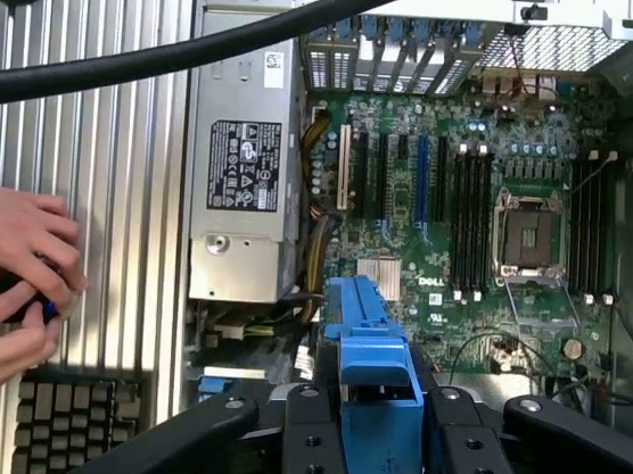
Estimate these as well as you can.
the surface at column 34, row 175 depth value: 0.503 m
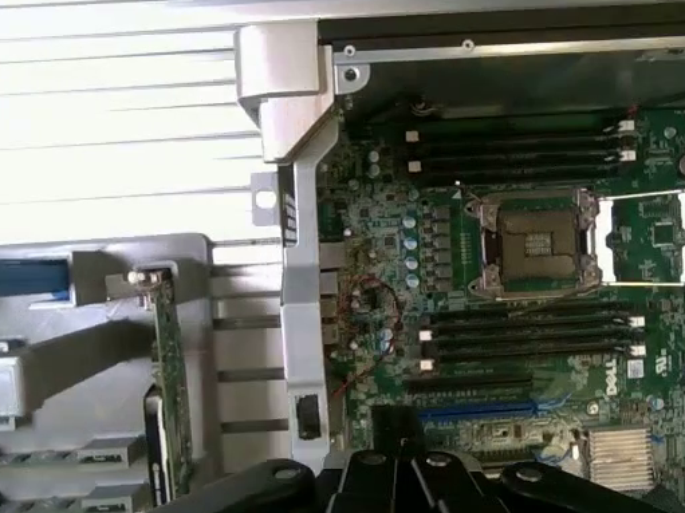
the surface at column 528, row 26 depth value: 0.223 m
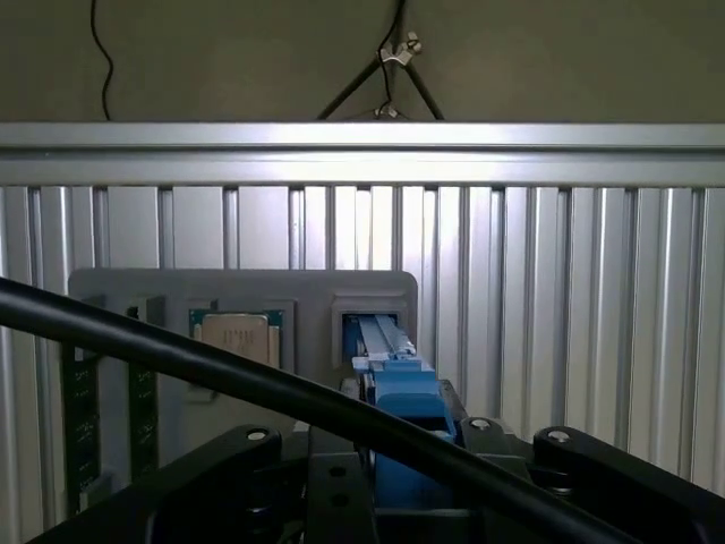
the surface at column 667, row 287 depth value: 0.269 m
